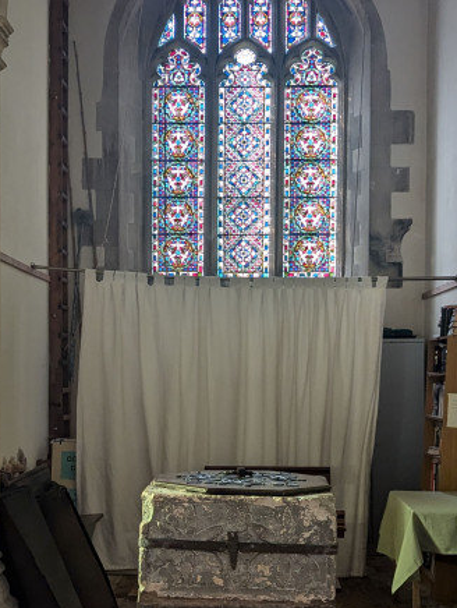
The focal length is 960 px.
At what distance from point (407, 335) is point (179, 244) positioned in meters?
2.30

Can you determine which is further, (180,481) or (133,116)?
(133,116)

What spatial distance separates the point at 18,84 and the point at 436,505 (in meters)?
3.81

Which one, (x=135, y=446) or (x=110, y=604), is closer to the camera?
(x=110, y=604)

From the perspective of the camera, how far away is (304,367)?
716cm

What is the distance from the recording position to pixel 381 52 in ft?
28.7

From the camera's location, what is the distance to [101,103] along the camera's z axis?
8655 mm

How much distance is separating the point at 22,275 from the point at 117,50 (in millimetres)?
3136

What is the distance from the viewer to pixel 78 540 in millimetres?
5749

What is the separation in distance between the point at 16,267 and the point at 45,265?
1.13 metres

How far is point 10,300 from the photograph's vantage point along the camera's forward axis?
6041 mm

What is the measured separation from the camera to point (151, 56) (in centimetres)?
910

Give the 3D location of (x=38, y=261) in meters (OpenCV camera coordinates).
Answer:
(-1.38, -0.31, 7.03)

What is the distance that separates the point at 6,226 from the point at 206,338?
1858mm

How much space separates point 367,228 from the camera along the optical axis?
8651 mm

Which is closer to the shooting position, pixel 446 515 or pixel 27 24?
pixel 446 515

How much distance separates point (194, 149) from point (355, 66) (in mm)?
1651

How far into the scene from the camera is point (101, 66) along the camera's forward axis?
8706 mm

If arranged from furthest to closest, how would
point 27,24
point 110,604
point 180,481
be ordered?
point 27,24, point 110,604, point 180,481

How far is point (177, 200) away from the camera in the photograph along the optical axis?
904 centimetres

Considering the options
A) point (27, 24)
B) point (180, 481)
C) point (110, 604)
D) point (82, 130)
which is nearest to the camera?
point (180, 481)

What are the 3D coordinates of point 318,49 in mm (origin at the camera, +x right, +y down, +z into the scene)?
(833, -2349, 9166)

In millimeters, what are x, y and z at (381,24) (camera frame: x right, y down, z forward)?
(1352, -2466, 8780)
